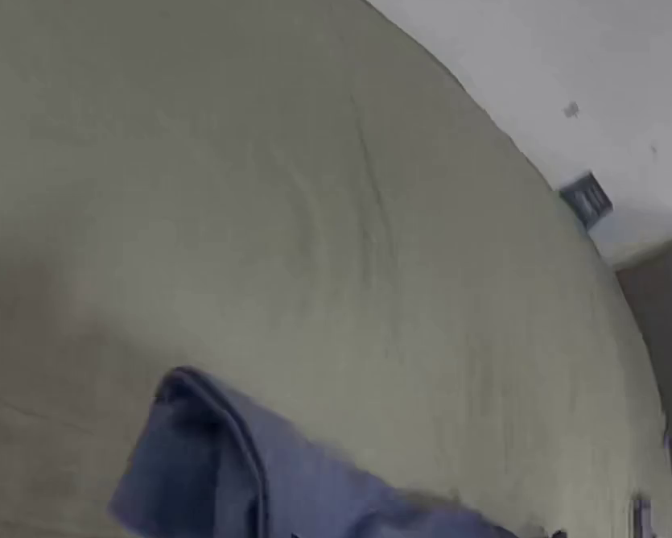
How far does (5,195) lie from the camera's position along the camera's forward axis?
0.205 metres

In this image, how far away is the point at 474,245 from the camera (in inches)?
22.62

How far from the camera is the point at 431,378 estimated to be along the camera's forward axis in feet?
1.248

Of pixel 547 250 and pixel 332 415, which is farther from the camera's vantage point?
pixel 547 250

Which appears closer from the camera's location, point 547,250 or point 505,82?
point 547,250

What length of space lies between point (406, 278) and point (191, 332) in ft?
0.748

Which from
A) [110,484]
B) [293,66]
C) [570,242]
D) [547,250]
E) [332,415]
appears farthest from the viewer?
[570,242]

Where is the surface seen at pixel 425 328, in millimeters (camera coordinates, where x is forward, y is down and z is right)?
(406, 51, 81)

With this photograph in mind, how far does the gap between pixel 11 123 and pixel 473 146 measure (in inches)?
29.49

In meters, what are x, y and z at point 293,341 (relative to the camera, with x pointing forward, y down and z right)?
(0.295, 0.047, -0.028)

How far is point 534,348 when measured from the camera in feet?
1.892

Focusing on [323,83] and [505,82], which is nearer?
[323,83]

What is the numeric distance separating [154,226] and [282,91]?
23.7cm

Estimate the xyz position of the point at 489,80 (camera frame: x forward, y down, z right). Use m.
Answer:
(1.087, -0.482, 0.399)

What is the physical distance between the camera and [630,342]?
3.540 feet

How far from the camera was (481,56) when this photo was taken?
1.043 meters

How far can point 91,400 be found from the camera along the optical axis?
0.193 m

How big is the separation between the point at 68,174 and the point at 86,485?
179 mm

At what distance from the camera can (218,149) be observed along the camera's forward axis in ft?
1.090

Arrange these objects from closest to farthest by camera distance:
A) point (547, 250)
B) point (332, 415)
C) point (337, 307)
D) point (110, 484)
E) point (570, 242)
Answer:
point (110, 484), point (332, 415), point (337, 307), point (547, 250), point (570, 242)

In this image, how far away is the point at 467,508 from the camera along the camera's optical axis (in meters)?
0.332

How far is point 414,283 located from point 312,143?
16.0 cm

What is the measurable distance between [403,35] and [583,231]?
0.779 meters
